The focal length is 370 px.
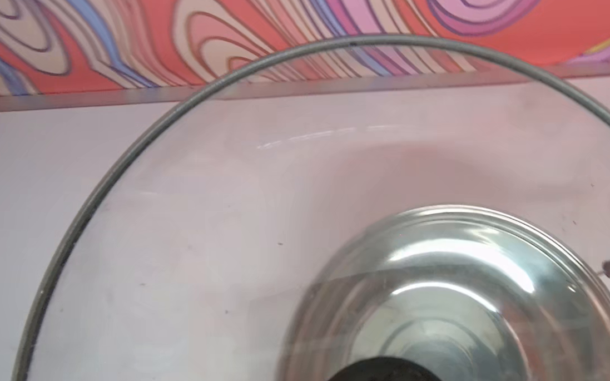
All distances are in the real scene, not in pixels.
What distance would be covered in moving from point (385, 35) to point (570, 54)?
276 millimetres

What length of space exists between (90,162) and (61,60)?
113 mm

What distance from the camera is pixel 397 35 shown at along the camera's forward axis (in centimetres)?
44.4

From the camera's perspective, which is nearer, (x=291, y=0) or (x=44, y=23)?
(x=291, y=0)

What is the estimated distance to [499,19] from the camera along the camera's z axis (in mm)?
430

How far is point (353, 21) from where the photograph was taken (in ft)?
1.447

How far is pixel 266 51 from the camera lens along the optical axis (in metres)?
0.482

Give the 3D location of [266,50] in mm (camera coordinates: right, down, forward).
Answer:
(-39, -156, 480)

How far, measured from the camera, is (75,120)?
0.503 meters

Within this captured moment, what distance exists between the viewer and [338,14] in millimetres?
435

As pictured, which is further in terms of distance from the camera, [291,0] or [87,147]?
[87,147]

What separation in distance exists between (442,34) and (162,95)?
353 mm

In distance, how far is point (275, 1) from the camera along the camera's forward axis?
0.425 metres

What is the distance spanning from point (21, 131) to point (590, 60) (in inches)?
28.63

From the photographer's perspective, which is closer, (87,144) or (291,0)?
(291,0)

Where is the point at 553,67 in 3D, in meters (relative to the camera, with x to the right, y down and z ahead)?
(0.352, -0.165, 0.479)

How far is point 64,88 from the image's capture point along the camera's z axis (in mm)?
534

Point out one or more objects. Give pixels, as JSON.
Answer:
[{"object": "glass lid", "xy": [254, 238]}]
